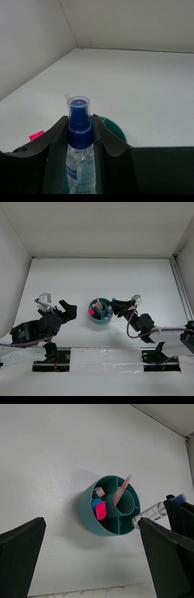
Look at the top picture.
Question: what depth is the blue-capped spray bottle at <79, 121> at
(Unit: centimetres)
Answer: 12.3 cm

Question: Where along the depth axis is point <22, 9>, counting from the camera in centimetres?
Answer: 66.7 cm

Question: distance camera point <14, 13>
(Unit: centimetres)
Answer: 64.5 cm

Question: What's the camera's distance to point <140, 69> in centimetres?
Answer: 54.1 cm

Question: Which is the closer of the two, point <189, 113> or point <80, 100>?
Answer: point <80, 100>

Question: What's the distance from my viewpoint to point <25, 81> in centimetres?
Answer: 74.2 cm

